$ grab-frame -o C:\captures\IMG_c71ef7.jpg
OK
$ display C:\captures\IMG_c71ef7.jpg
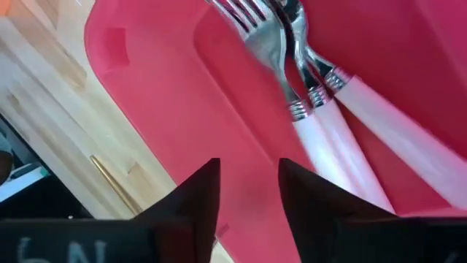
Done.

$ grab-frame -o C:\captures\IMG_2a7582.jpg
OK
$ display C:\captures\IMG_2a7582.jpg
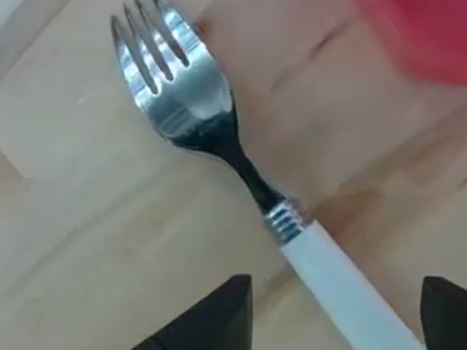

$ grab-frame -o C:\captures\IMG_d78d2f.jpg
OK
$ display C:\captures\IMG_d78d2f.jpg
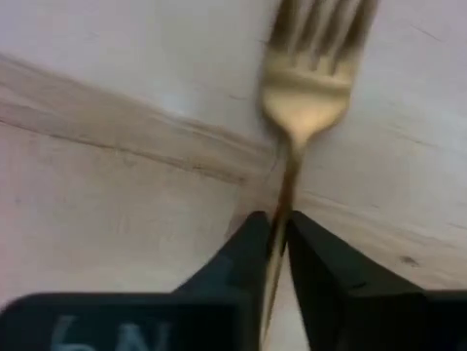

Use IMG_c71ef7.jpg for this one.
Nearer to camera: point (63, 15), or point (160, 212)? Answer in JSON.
{"estimate": "point (160, 212)"}
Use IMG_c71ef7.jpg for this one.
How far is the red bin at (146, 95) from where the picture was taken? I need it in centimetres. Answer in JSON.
{"estimate_cm": 12.5}
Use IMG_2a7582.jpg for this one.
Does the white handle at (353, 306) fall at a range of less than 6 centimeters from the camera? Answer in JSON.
{"estimate": false}
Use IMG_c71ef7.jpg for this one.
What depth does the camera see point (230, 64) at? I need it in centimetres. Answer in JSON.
{"estimate_cm": 15.1}
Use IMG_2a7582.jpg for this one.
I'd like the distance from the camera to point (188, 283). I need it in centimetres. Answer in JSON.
{"estimate_cm": 14.9}
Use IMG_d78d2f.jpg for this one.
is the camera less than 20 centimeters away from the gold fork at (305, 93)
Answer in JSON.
{"estimate": true}
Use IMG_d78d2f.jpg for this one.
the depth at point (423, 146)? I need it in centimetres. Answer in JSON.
{"estimate_cm": 9.9}
